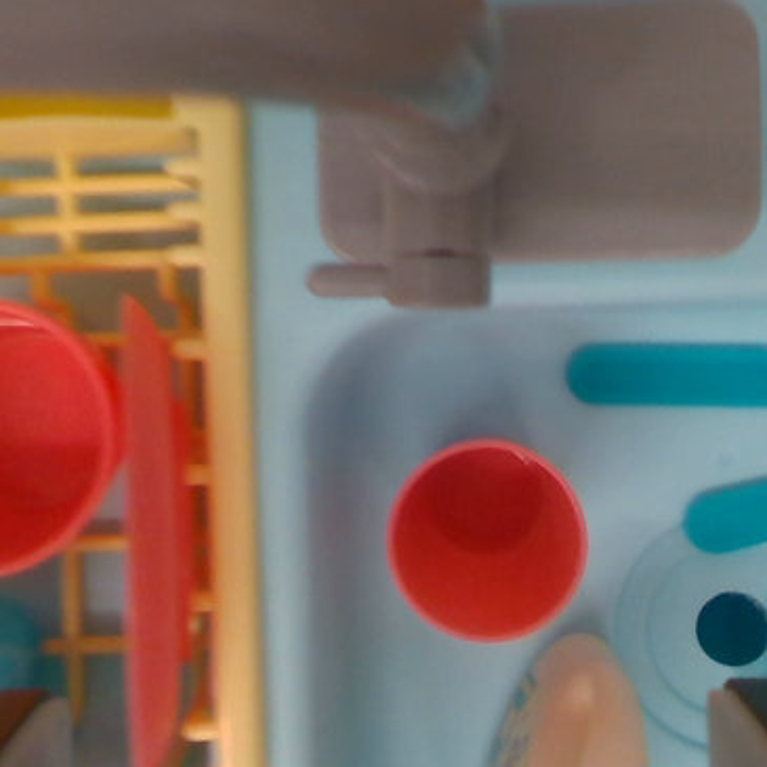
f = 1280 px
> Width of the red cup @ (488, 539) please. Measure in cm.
4.1 cm
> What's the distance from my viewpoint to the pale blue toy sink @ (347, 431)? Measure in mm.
298 mm
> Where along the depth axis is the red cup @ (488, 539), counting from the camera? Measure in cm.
31.4 cm
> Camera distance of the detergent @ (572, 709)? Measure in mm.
275 mm
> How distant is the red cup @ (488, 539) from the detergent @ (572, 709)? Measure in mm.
51 mm
